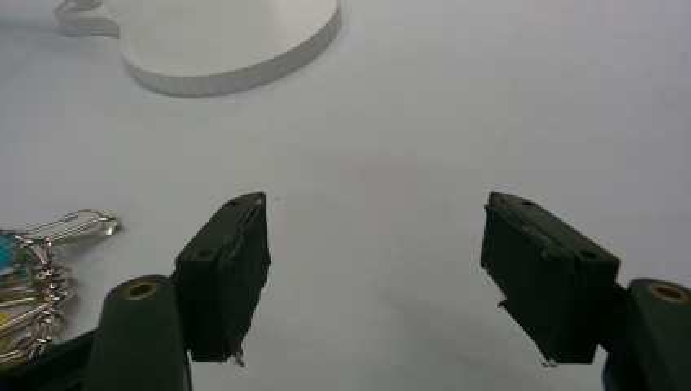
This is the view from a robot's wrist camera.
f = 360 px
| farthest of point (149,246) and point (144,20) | Point (144,20) |
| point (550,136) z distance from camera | 18.4 centimeters |
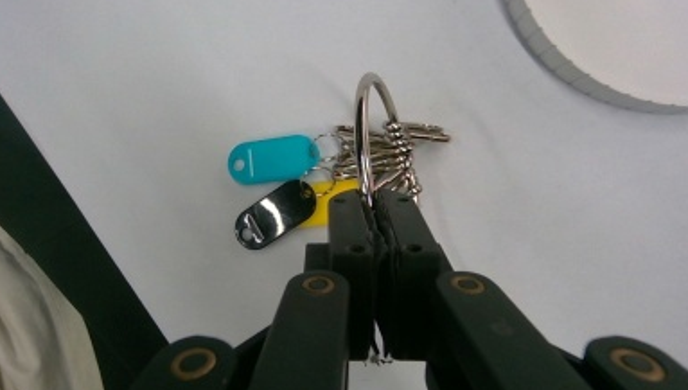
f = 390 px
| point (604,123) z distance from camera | 19.5 centimeters |
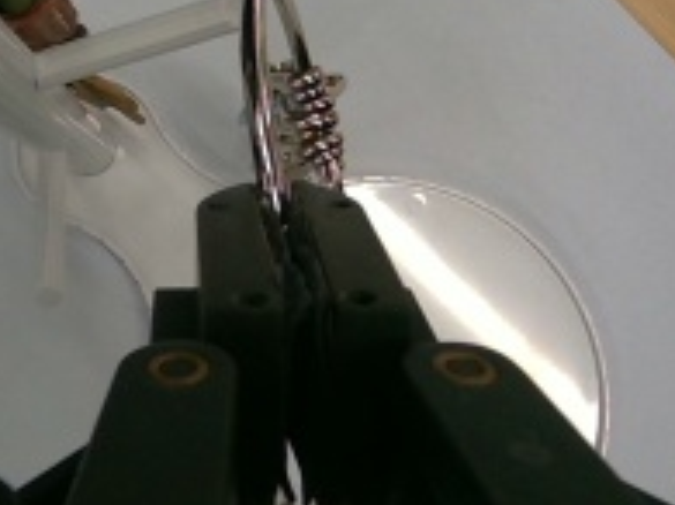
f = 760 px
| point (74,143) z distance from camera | 21.4 centimeters |
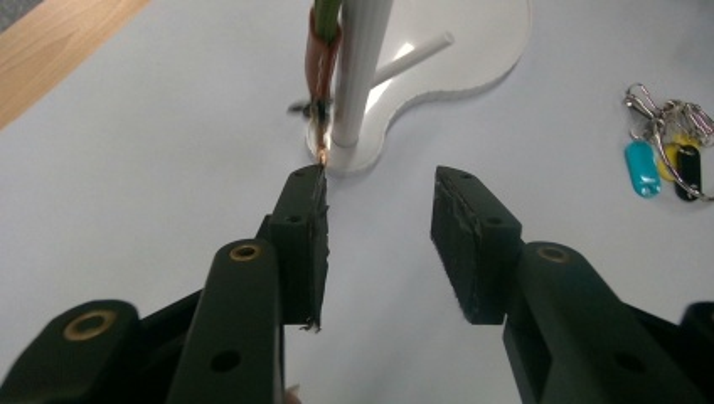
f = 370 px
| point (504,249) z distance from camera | 7.5 centimeters |
